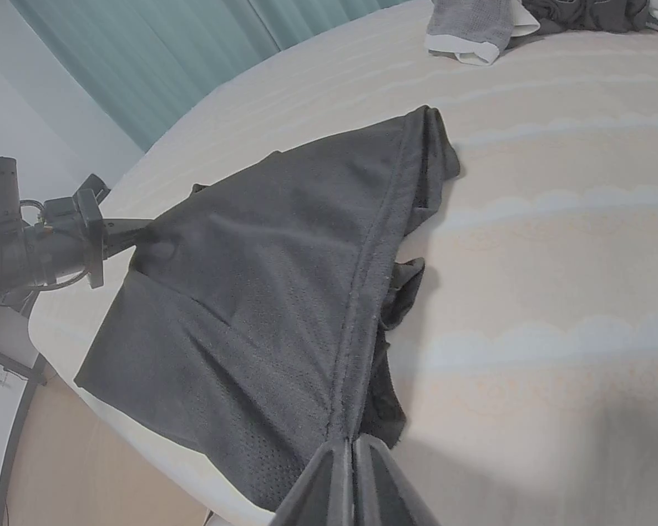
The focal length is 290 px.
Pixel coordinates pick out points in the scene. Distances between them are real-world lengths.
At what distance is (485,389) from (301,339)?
8.1 centimetres

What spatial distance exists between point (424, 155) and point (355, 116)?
0.530ft

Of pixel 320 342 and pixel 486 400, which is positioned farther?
pixel 320 342

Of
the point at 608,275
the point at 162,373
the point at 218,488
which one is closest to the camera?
the point at 608,275

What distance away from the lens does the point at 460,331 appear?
111 millimetres

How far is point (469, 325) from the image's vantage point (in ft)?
0.362

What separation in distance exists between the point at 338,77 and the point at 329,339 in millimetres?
444

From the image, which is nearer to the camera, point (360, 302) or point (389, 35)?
point (360, 302)

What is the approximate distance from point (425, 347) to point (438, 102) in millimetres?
231

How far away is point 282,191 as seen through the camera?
0.196m

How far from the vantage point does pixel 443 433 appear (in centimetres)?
8.9

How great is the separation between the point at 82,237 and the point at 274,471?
0.281 m

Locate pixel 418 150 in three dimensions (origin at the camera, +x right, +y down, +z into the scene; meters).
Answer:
(0.051, -0.065, 0.158)

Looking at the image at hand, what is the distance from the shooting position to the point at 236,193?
218 millimetres

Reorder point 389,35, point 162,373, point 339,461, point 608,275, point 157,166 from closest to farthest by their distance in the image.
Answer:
point 339,461
point 608,275
point 162,373
point 389,35
point 157,166

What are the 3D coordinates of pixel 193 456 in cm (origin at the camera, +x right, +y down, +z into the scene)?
(-8.0, 10.8, 13.5)

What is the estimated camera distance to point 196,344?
15.3 cm

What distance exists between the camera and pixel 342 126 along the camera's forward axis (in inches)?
11.33

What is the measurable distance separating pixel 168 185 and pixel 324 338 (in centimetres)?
51.2

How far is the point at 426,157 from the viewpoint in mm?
161

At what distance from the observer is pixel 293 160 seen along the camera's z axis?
0.673 feet

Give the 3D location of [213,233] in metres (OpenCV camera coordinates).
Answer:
(-0.088, -0.023, 0.215)

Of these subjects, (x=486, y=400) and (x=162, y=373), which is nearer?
(x=486, y=400)
